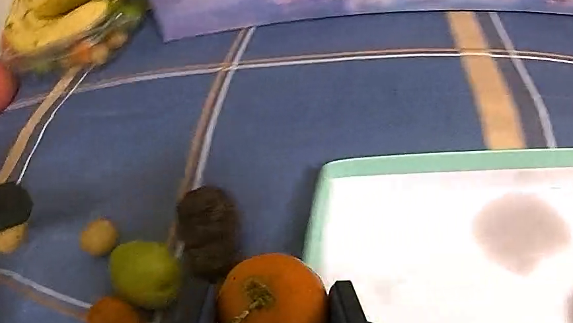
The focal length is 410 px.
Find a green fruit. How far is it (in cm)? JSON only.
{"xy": [144, 273], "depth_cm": 20.7}
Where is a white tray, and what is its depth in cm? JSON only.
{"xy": [520, 159], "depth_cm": 19.2}
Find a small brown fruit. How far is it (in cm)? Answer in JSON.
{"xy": [98, 237], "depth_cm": 25.0}
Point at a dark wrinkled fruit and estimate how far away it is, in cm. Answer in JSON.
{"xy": [209, 232], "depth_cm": 22.3}
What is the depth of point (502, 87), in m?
0.25
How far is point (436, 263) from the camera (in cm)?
19.7
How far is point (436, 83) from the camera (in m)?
0.27
